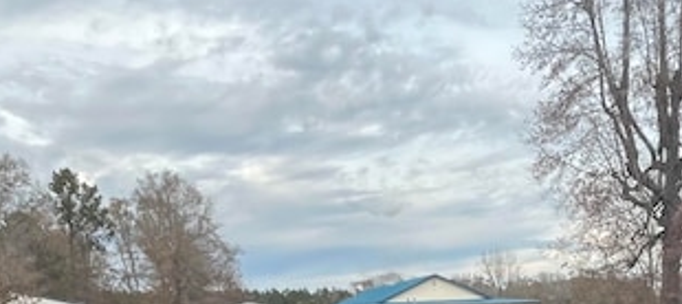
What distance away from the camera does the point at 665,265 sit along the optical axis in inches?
1301

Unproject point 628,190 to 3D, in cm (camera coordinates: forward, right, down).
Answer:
(3312, 902, 121)

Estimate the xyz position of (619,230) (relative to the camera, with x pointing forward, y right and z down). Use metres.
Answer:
(32.89, 8.69, 2.44)

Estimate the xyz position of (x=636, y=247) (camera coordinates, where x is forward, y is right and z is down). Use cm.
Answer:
(3356, 944, 305)

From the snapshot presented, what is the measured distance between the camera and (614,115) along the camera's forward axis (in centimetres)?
3355

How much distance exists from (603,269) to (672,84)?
6444 millimetres

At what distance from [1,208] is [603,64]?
56.2m

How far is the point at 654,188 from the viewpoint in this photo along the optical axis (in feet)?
107

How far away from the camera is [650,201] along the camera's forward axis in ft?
109

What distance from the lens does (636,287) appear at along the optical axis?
66.3m

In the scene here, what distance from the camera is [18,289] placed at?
194 feet

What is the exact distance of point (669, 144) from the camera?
32755mm

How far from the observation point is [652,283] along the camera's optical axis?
55.6m

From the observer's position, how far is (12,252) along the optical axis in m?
73.6
